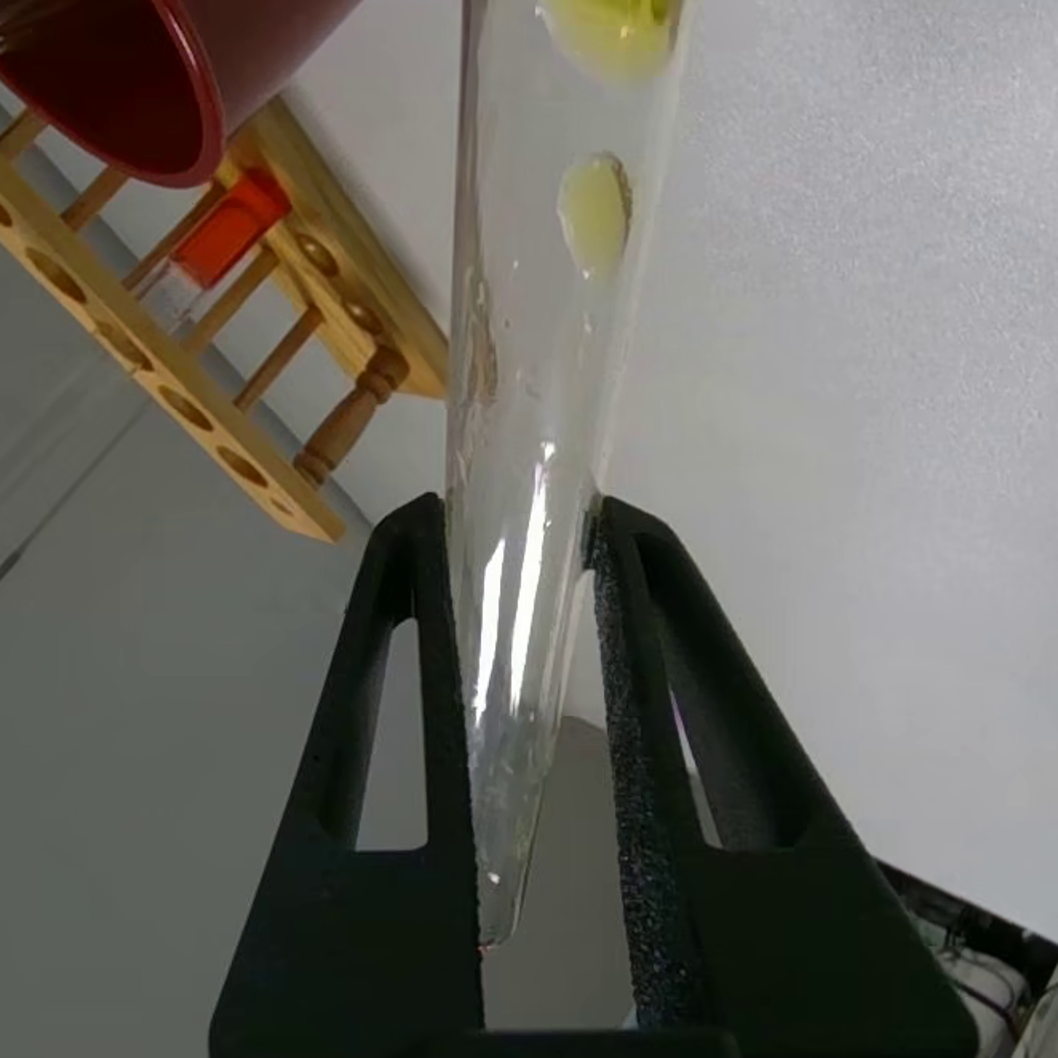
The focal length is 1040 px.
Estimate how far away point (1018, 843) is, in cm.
45.1
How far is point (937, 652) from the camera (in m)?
0.36
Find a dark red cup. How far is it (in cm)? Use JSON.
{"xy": [139, 74], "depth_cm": 20.5}
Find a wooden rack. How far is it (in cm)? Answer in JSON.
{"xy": [325, 258], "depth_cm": 37.3}
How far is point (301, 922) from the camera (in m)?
0.08
